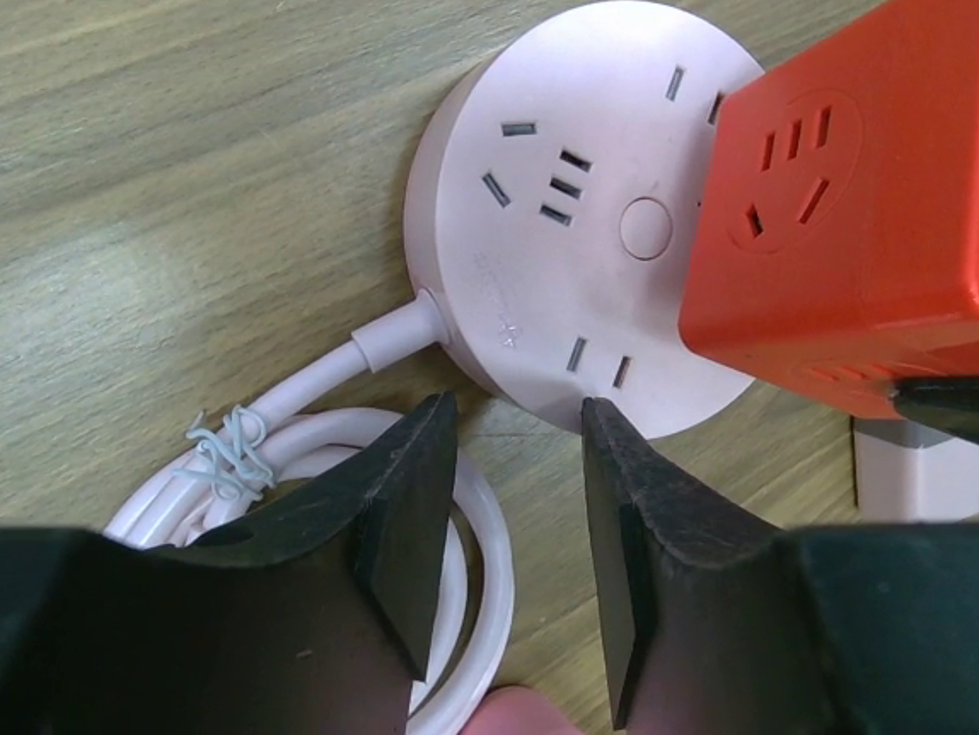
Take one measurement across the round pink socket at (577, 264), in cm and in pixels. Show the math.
True size ≈ 9.2 cm
Edge pixels: (571, 431), (587, 6)
Size in pixels = sqrt((587 - 571)^2 + (431 - 6)^2) = 425 px
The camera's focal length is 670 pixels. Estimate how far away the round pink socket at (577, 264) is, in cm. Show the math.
Distance = focal length * true size / size in pixels = 670 * 9.2 / 425 = 14.5 cm
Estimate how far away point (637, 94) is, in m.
0.147
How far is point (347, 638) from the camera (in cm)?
7.4
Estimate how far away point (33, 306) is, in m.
0.132
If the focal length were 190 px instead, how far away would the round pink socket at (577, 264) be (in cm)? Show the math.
Distance = focal length * true size / size in pixels = 190 * 9.2 / 425 = 4.1 cm
